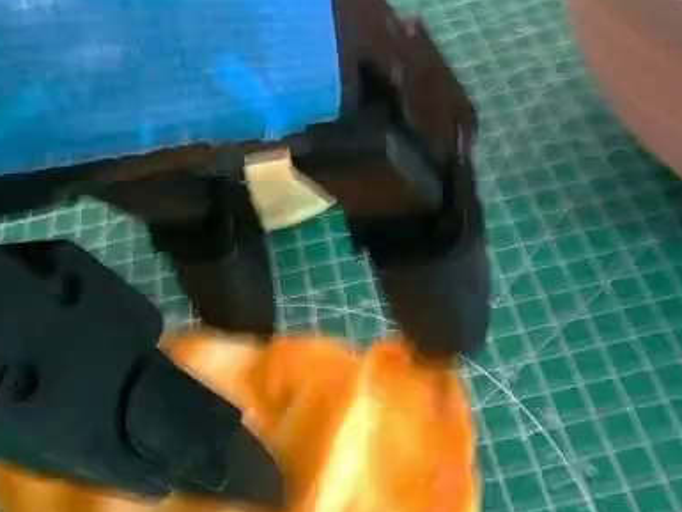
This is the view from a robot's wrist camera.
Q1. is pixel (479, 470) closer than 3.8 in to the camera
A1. no

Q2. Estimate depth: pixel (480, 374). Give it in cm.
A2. 19.6

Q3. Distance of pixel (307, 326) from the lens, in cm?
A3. 21.2

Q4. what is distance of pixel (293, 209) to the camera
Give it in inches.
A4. 8.8

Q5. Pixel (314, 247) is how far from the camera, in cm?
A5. 22.9

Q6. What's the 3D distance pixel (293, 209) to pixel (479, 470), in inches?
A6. 3.8

